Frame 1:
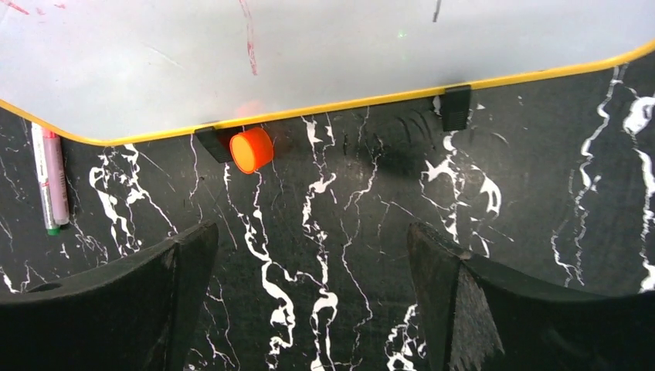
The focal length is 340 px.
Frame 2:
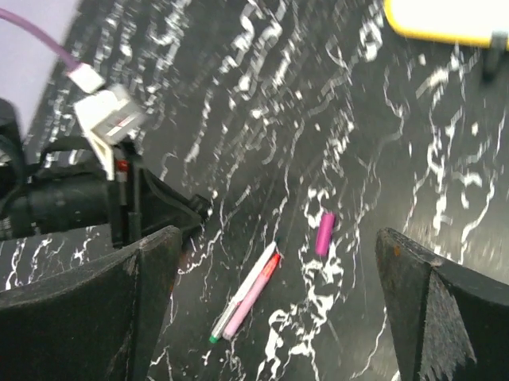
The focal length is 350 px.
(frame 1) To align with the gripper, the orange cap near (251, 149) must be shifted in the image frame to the right.
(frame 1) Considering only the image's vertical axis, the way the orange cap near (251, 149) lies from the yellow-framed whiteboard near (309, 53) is down.
